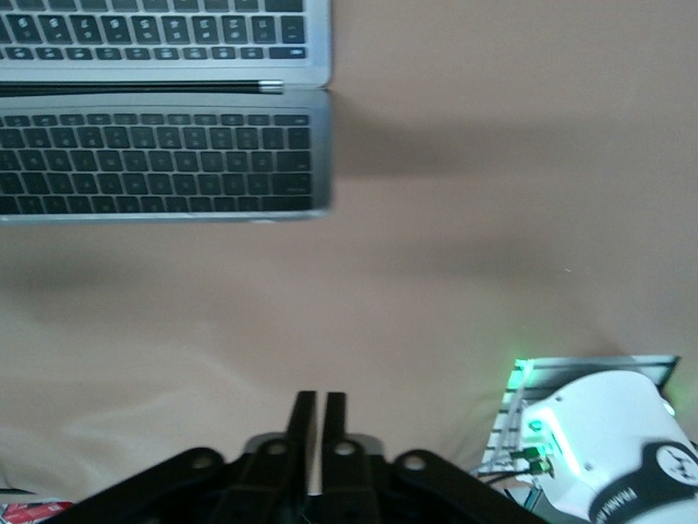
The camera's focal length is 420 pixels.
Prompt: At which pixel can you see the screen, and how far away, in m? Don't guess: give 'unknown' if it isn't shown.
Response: (164, 164), 0.322 metres

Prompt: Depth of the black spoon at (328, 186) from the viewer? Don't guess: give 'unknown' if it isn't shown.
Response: unknown

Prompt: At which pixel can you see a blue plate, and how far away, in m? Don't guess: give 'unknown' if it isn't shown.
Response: unknown

